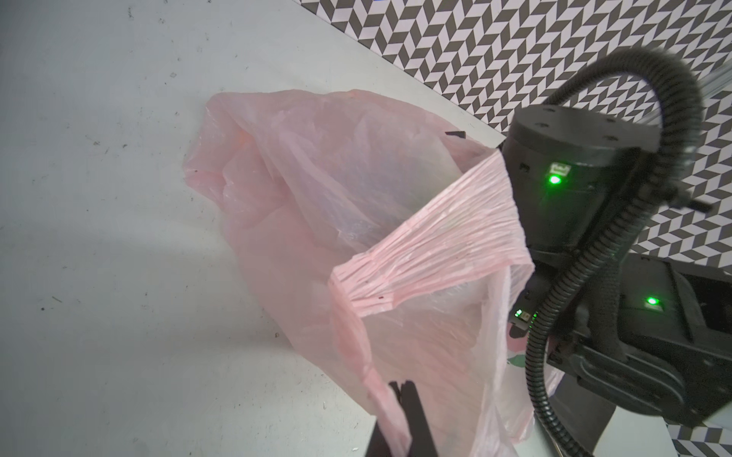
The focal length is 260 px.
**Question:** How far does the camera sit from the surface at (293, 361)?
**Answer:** Around 0.210 m.

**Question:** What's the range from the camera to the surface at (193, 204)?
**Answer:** I'd say 0.214 m.

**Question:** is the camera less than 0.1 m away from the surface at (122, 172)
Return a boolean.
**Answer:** False

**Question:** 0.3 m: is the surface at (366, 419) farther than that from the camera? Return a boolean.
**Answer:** False

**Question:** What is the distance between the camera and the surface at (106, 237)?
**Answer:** Around 0.178 m.

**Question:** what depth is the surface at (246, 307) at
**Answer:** I'd estimate 0.207 m.

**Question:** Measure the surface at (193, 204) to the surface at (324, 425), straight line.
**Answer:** ~0.201 m

